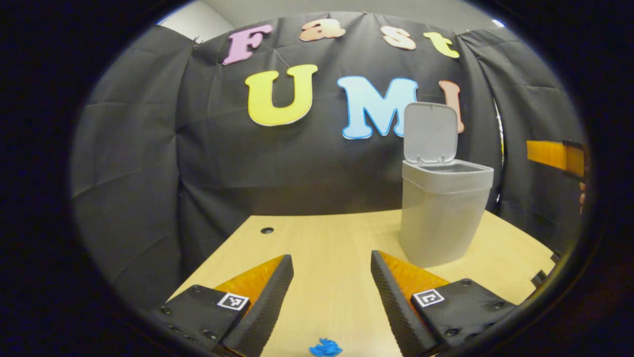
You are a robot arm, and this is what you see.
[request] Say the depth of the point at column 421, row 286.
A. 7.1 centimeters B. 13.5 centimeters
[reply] A
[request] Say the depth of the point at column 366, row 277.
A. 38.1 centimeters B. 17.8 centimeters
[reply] A
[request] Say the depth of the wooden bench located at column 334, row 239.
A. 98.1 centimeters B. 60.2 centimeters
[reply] B
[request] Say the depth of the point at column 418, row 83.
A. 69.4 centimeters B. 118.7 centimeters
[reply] A
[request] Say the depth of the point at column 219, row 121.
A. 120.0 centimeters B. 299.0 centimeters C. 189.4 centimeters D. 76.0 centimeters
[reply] D
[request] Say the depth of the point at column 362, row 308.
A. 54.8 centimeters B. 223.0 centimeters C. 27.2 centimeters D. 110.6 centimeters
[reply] C
